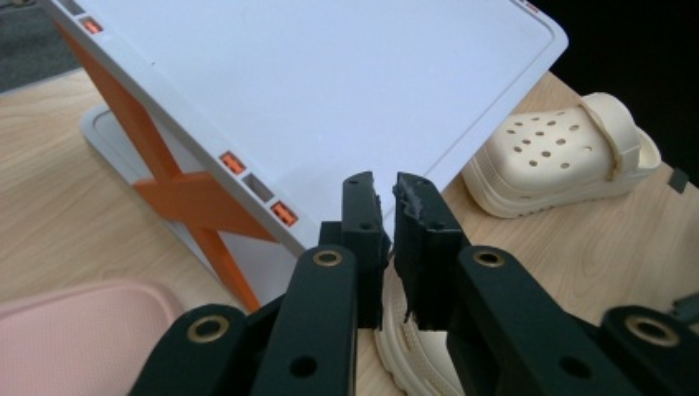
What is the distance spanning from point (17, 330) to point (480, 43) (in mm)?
316

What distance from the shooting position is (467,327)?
0.073 meters

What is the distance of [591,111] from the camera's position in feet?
1.132

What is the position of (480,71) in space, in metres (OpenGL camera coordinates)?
(0.072, 0.070, -0.197)

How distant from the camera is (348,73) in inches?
6.66

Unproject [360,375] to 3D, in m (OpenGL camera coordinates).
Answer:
(0.008, -0.132, -0.265)

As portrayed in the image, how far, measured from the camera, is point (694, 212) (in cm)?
46.8

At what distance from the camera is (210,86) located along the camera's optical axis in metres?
0.144

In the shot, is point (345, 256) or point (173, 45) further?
point (173, 45)

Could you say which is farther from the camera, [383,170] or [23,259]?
[23,259]

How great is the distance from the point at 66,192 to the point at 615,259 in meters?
0.528

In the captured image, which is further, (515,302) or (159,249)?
(159,249)

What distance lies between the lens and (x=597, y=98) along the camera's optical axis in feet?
1.151

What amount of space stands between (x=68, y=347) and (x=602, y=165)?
45.5 centimetres

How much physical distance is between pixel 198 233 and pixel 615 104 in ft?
1.242

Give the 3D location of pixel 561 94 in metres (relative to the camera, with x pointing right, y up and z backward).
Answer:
(0.309, 0.151, -0.520)

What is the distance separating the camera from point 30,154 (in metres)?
0.280

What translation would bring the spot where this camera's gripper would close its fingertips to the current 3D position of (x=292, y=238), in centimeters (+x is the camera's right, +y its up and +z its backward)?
(-2.9, -1.2, -0.9)

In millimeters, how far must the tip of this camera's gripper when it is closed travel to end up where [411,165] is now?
47

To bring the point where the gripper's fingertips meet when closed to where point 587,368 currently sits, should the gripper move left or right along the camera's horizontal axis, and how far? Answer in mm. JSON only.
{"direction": "right", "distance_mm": 22}

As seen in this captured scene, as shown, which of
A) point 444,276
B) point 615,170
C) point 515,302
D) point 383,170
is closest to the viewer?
point 515,302

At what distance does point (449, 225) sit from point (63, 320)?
0.244 meters

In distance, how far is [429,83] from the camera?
7.13 inches

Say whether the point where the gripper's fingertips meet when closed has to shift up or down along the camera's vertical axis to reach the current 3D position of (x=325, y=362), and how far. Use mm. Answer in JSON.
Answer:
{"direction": "down", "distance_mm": 21}

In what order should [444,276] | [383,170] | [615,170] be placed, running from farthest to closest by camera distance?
[615,170] > [383,170] > [444,276]

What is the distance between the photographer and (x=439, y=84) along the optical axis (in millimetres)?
183

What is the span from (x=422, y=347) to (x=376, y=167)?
0.195 meters
